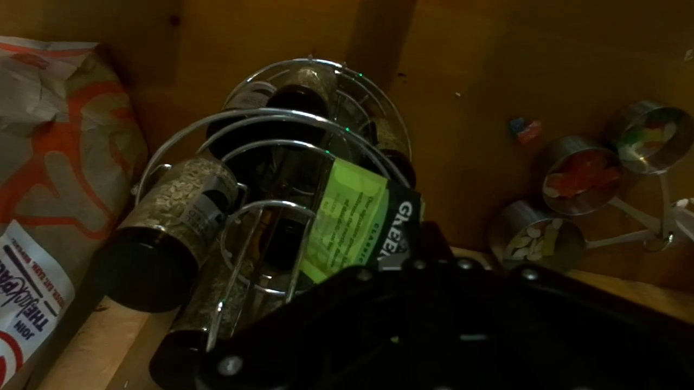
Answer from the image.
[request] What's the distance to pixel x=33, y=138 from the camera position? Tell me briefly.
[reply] In camera coordinates, pixel x=33, y=138 has a depth of 26.8 centimetres.
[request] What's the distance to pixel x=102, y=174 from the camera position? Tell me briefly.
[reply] In camera coordinates, pixel x=102, y=174 has a depth of 31.9 centimetres.
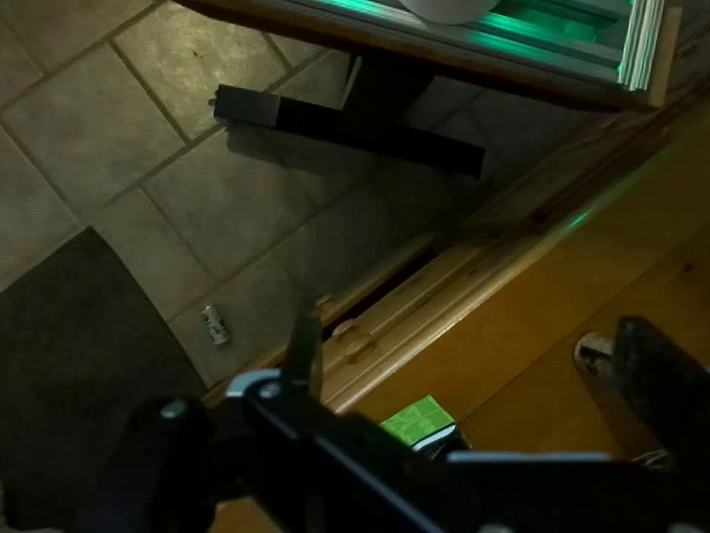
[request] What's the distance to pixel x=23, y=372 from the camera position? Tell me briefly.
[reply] In camera coordinates, pixel x=23, y=372 has a depth of 132.4 centimetres.
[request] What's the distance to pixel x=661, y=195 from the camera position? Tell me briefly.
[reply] In camera coordinates, pixel x=661, y=195 has a depth of 53.9 centimetres.
